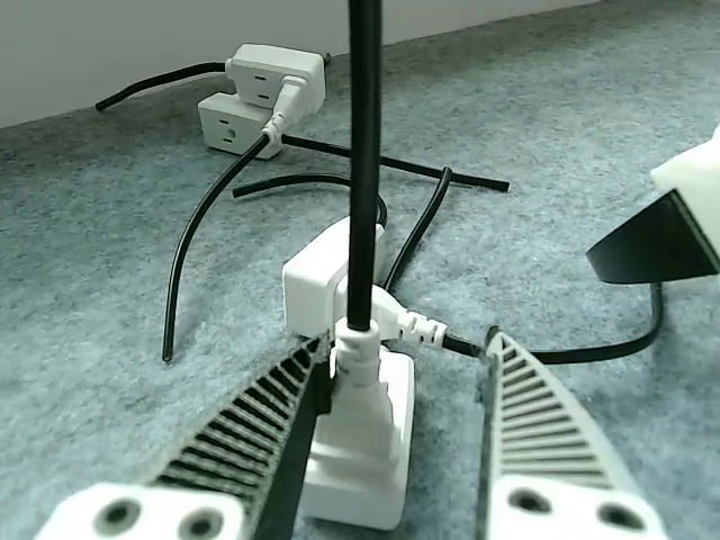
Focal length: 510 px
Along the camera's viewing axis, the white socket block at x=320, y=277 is 16.9cm out.
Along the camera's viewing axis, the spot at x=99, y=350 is 19.0cm out.
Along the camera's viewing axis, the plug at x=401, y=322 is 16.3cm out.
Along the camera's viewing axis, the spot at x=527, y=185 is 27.1cm out.
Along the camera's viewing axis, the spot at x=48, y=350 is 19.0cm out.
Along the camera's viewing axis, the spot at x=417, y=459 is 15.2cm out.
